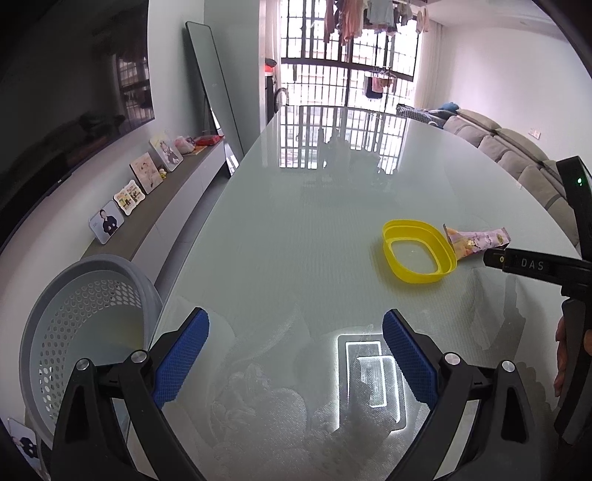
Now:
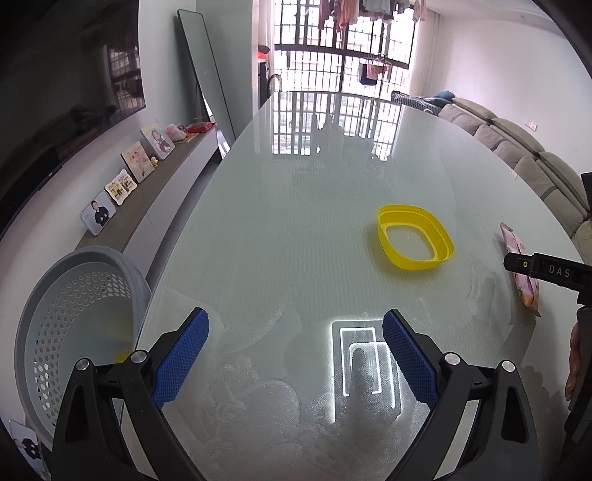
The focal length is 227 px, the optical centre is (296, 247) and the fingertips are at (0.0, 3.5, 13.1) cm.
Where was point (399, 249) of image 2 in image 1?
[404, 263]
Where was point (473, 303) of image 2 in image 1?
[475, 314]
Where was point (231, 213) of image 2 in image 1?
[241, 226]
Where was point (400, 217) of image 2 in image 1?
[406, 232]
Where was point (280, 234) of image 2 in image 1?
[288, 246]
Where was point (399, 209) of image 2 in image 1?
[404, 224]
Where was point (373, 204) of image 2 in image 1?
[379, 219]
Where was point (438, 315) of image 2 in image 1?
[441, 327]
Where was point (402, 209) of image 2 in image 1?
[407, 224]
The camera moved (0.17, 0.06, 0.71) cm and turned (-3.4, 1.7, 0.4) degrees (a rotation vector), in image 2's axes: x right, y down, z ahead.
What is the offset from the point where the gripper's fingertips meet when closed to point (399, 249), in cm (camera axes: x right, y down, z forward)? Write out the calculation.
Match in image 1: (404, 263)
Lens distortion: small
Without the rotation = (404, 263) rotated by (3.4, -1.7, -0.4) degrees = (396, 249)
Disparity in x = 396 − 399 = -3 px, too small to triangulate
Estimated depth ≈ 18.8 cm
Right of the camera ≈ 9.2 cm
Down from the camera ≈ 0.2 cm
Offset = (right, down, depth) − fingertips = (9.2, 0.2, 18.8) − (0.0, 3.5, 13.1) = (9.2, -3.3, 5.7) cm
Between the fingers? no
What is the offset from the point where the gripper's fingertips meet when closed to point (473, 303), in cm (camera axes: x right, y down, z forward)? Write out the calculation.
Match in image 1: (475, 314)
Lens distortion: too large to triangulate
Estimated depth ≈ 15.3 cm
Right of the camera ≈ 16.0 cm
Down from the camera ≈ 5.0 cm
Offset = (right, down, depth) − fingertips = (16.0, 5.0, 15.3) − (0.0, 3.5, 13.1) = (16.0, 1.5, 2.2) cm
Between the fingers? no
